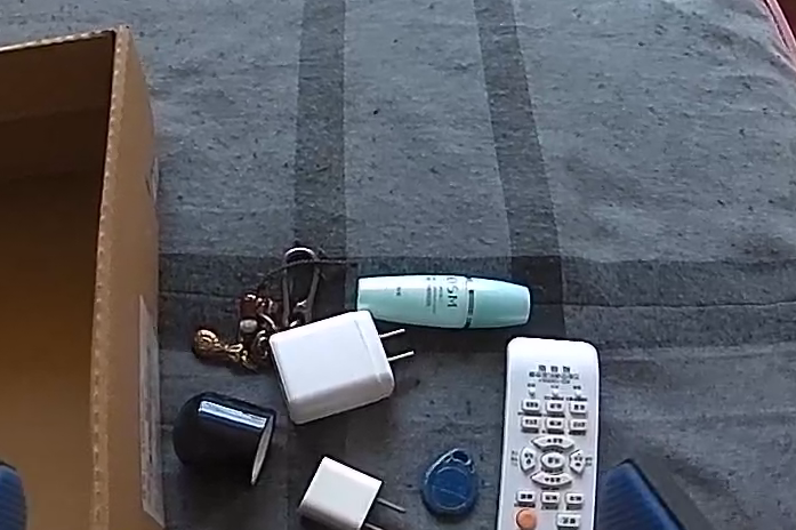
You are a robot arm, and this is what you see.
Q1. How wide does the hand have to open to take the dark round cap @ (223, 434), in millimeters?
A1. ~44 mm.

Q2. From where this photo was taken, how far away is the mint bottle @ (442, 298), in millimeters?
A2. ~343 mm.

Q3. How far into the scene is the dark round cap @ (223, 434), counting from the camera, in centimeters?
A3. ~30.0 cm.

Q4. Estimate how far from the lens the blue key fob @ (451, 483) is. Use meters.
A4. ~0.319 m.

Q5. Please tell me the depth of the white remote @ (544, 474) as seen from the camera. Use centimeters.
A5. ~30.8 cm.

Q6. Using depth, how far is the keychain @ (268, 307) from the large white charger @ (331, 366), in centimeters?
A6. ~5.2 cm.

